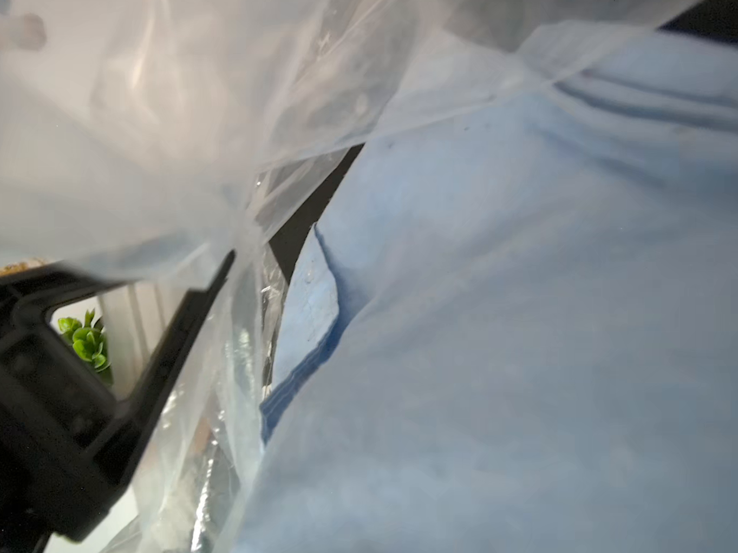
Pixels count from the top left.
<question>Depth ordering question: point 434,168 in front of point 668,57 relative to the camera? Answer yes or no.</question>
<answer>No</answer>
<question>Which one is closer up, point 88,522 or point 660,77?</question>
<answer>Point 88,522</answer>
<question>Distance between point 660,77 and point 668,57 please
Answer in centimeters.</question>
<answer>0.5 centimetres</answer>
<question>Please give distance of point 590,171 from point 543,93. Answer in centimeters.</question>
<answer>2.8 centimetres</answer>
